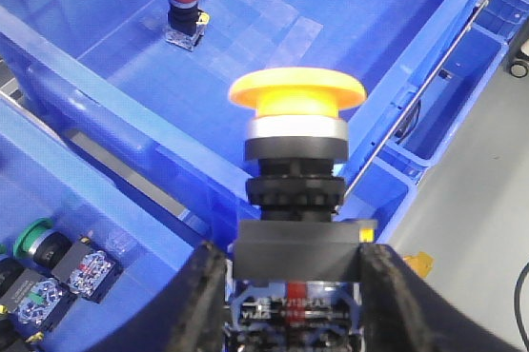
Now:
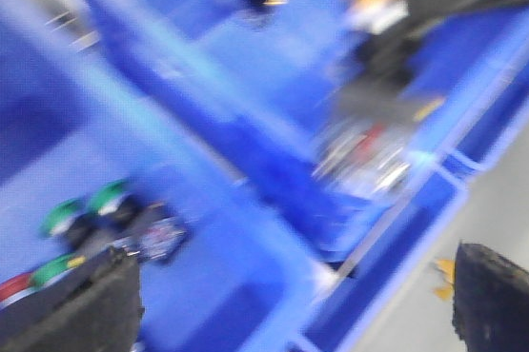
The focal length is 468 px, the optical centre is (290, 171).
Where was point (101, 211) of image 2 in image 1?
[26, 252]
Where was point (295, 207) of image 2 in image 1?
[227, 230]
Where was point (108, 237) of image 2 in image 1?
[33, 279]
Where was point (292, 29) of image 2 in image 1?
[222, 47]
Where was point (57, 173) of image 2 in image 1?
out of view
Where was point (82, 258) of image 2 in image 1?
[8, 303]
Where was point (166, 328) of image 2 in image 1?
out of view
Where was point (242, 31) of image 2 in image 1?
[172, 52]
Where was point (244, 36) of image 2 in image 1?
[174, 57]
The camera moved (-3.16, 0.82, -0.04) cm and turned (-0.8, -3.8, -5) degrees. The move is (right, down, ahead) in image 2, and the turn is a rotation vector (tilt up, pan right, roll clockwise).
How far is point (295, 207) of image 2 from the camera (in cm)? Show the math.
In image 1: (227, 230)
Lens distortion: small
Corrected for the turn = (227, 230) rotated by (0.8, 3.8, 5) degrees = (254, 219)
Parallax in x = 254 - 295 = -41 px
Pixels from centre = 254 - 290 = -36 px
Depth = (focal length * move right - pixels from centre * move ahead) / parallax = (468 * (-3.16) - (-36) * (-0.04)) / (-41) = (-1478.88 - 1.44) / (-41) = -1480.32 / (-41) = 36.1 cm
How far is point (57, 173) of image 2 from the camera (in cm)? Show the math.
In image 1: out of view, so can't triangulate
Depth: about 41.7 cm
